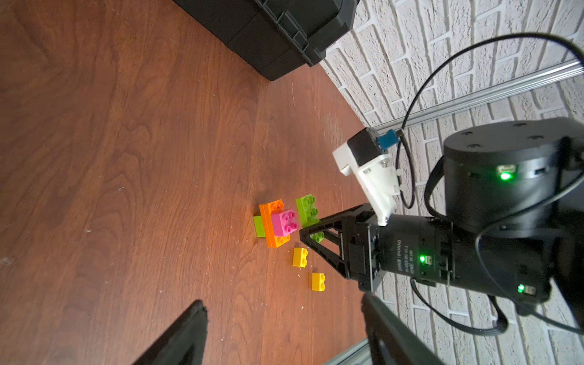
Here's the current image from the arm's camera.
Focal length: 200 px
Compute the distance along the gripper's forward axis from the finger tips to the pink brick seen at (x=284, y=222).
1: 186.6cm
2: 86.7cm
3: 40.2cm
4: 18.7cm
4

Do we move right or left to line up with the short lime-green brick seen at (x=259, y=225)?
1: right
2: left
2

How far is the fingertip position from the held brick seen at (x=308, y=211)?
1: 20.9cm
2: 5.6cm
3: 2.9cm
4: 10.8cm
1

Give the horizontal offset in the image from the fingertips to the pink brick seen at (x=284, y=222).
left by 0.5cm

What's the along-axis gap between the gripper tips and the short lime-green brick seen at (x=259, y=225)?
1: 12.9cm
2: 20.1cm
2

